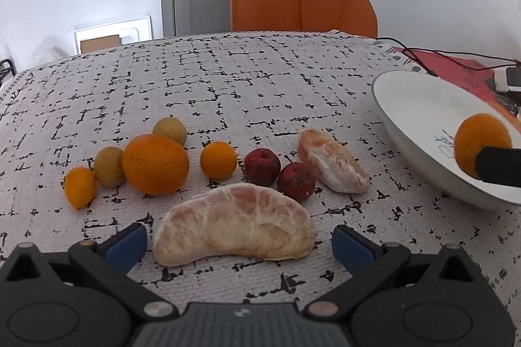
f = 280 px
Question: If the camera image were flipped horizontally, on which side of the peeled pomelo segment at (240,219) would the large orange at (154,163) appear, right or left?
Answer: right

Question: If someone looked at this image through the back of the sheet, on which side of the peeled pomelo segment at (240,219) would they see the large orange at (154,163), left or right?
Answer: right

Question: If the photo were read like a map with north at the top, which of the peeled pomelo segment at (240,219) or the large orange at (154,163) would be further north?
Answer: the large orange

